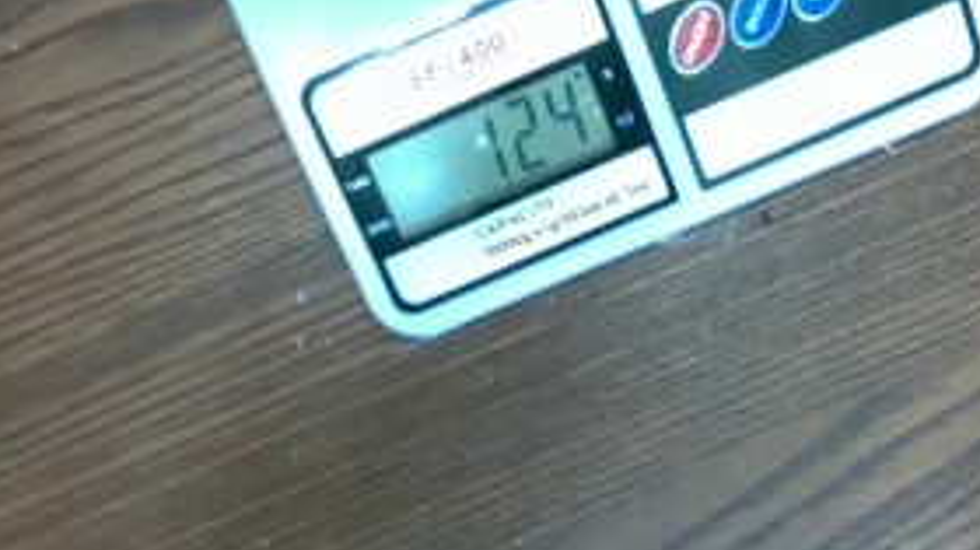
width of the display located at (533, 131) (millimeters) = 21
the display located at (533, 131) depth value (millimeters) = 252
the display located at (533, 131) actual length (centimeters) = 5
